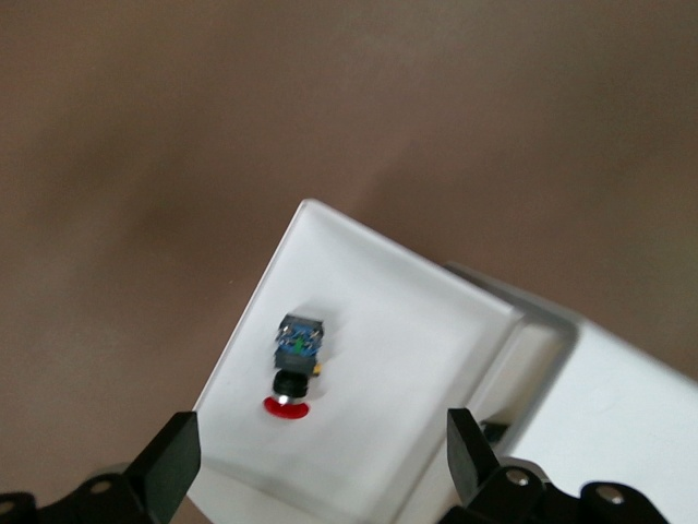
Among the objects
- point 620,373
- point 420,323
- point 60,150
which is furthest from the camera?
point 60,150

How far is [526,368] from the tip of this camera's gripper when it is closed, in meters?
0.177

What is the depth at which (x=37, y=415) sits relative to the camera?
0.510 metres

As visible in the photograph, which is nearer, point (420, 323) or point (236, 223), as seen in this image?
point (420, 323)

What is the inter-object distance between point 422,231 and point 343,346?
0.648ft

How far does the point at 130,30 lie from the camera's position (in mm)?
452

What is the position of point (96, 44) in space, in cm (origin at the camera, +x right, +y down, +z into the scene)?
(-27.6, -23.8, 45.3)

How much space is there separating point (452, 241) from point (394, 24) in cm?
25.4

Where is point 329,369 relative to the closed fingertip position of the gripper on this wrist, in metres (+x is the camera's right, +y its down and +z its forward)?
(-0.008, 0.033, 0.205)

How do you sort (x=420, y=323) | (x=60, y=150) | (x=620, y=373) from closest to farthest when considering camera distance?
(x=620, y=373) → (x=420, y=323) → (x=60, y=150)

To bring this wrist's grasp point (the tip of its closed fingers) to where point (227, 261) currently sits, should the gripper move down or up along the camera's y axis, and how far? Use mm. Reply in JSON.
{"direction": "up", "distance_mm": 62}

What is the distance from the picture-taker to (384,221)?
499 millimetres

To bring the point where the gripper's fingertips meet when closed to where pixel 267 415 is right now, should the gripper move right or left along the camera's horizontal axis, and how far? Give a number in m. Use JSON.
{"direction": "left", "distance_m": 0.063}

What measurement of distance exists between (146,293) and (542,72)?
0.527 m

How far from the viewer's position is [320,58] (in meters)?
0.468

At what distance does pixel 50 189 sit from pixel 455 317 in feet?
1.516

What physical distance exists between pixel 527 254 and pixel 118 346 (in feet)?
1.663

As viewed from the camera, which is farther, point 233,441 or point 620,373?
point 233,441

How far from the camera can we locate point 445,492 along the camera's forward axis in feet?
1.166

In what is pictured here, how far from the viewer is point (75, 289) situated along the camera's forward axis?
491 millimetres

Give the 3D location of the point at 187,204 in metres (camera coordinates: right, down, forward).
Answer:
(-0.189, -0.068, 0.484)

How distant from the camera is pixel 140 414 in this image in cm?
51.6

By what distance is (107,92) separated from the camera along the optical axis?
0.460 m

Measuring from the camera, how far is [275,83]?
0.469 m

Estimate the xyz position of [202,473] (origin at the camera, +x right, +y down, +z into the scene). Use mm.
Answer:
(-131, 184, 368)

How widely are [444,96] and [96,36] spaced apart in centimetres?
38.7

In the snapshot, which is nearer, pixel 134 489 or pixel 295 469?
pixel 134 489
